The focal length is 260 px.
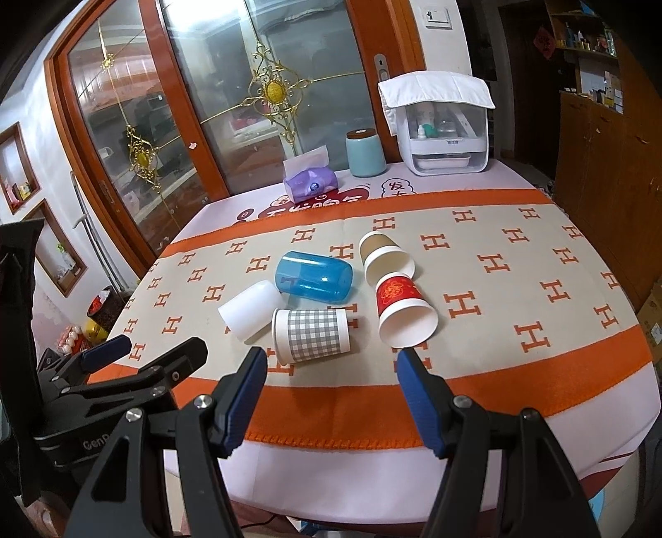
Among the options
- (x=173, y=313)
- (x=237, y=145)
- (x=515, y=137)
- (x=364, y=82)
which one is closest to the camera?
(x=173, y=313)

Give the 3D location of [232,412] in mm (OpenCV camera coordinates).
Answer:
(-34, 44, 74)

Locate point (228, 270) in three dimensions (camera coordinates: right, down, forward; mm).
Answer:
(-220, -30, 507)

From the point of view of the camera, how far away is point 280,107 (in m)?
0.666

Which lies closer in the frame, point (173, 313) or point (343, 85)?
point (173, 313)

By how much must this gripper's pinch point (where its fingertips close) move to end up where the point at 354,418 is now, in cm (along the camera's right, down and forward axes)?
(2.4, 10.9, 12.0)

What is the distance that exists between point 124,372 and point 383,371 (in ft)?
1.618

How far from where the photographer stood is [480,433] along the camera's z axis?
59 mm

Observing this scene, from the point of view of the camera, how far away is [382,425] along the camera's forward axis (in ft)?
0.774

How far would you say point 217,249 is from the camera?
0.591 meters

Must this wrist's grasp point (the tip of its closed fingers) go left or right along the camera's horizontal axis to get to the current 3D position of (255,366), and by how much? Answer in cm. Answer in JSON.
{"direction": "left", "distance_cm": 3.4}

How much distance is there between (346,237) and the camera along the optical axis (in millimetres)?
491

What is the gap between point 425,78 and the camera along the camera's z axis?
17.45 inches

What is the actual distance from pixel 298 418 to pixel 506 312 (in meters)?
0.303

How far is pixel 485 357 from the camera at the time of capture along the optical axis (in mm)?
256

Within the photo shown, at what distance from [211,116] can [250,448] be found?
3.156ft

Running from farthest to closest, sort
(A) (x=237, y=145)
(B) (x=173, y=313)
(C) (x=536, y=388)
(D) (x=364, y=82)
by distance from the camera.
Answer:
(A) (x=237, y=145) > (D) (x=364, y=82) > (B) (x=173, y=313) > (C) (x=536, y=388)

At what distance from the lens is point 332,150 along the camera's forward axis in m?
0.786

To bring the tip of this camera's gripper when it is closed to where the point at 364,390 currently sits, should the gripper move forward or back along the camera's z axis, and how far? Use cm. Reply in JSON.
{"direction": "forward", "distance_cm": 14.1}

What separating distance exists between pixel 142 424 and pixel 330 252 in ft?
1.406

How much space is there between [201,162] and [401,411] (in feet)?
3.232

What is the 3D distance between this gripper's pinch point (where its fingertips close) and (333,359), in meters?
0.190

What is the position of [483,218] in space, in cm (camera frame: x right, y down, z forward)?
(31.0, -13.7, 44.0)

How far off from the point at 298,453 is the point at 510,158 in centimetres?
335.2

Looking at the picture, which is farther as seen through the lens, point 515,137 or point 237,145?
point 515,137

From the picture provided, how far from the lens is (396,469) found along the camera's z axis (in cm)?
19.8

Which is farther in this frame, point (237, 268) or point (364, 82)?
point (364, 82)
